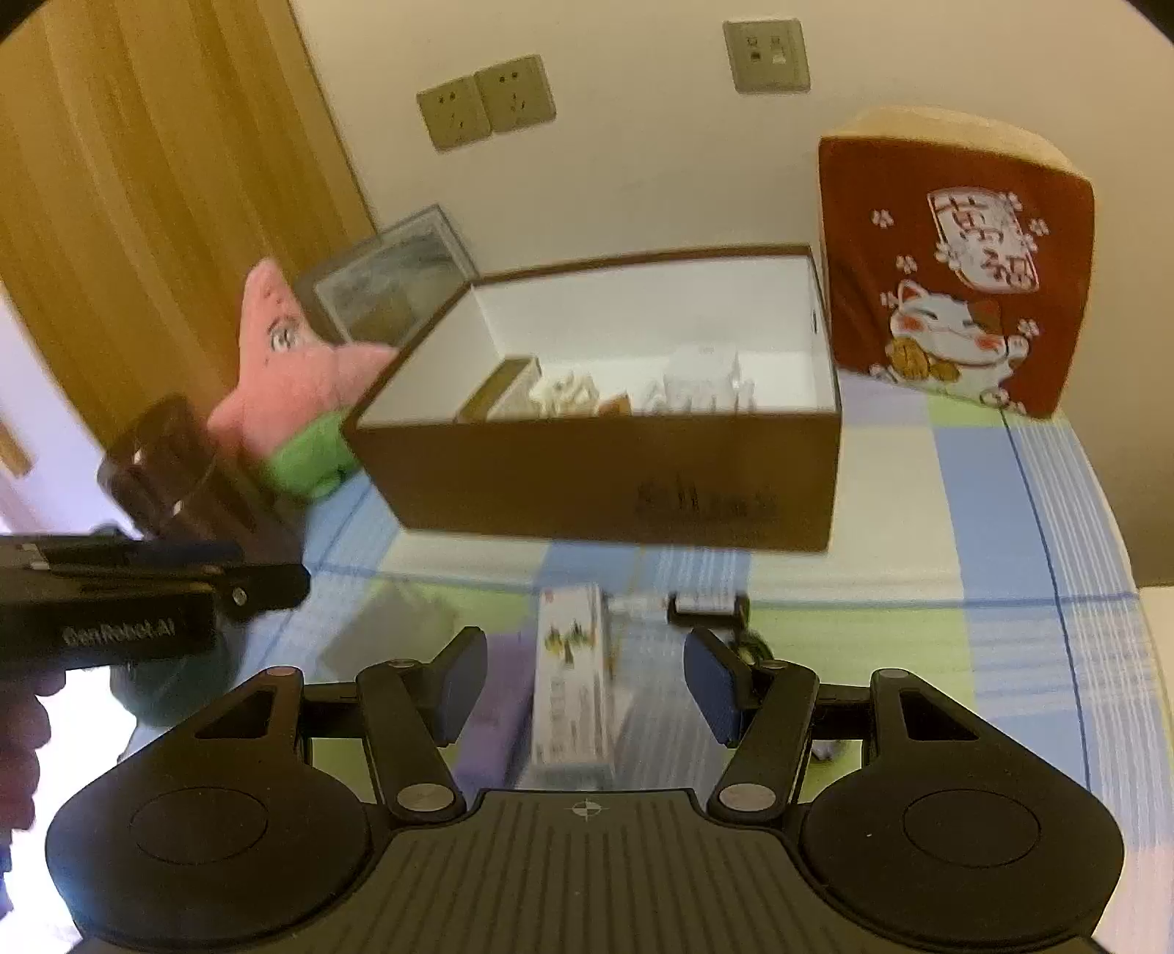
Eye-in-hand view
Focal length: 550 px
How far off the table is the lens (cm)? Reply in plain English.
The camera is 30 cm above the table.

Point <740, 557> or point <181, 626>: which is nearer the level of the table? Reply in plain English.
The one that's lower is point <740, 557>.

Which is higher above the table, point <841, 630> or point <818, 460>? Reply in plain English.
The one that's higher is point <818, 460>.

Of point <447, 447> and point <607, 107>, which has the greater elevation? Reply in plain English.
The one that's higher is point <607, 107>.

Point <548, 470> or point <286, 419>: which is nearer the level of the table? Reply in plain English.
The one that's lower is point <548, 470>.

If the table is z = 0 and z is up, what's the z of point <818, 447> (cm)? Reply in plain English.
Point <818, 447> is 10 cm above the table.

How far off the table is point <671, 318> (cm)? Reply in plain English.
Relative to the table, the height of point <671, 318> is 5 cm.

